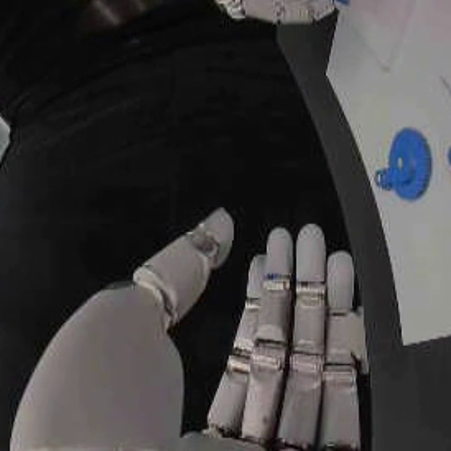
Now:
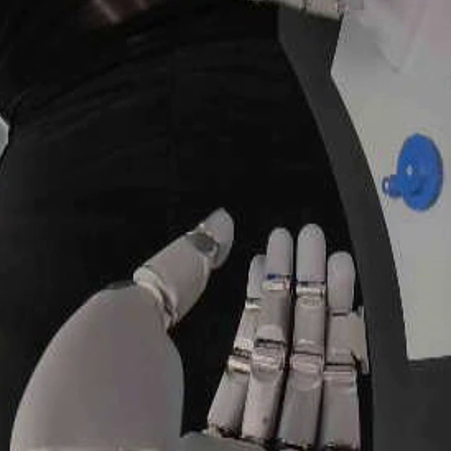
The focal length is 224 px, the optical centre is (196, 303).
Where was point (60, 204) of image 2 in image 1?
[61, 205]
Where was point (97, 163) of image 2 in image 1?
[98, 164]
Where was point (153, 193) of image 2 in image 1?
[154, 193]
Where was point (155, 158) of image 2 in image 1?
[155, 159]
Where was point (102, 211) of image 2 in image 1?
[103, 211]
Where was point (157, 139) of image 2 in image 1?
[157, 140]
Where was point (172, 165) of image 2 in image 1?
[172, 165]
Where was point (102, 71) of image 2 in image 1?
[103, 73]
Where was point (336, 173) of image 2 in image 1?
[333, 172]
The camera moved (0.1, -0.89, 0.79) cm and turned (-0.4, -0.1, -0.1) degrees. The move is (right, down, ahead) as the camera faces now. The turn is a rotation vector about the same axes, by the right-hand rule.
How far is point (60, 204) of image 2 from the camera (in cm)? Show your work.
In image 1: (61, 205)
Lens distortion: too large to triangulate
Estimated depth: about 73.1 cm
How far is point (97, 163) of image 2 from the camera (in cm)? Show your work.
In image 1: (98, 164)
Lens distortion: too large to triangulate
Estimated depth: about 71.2 cm
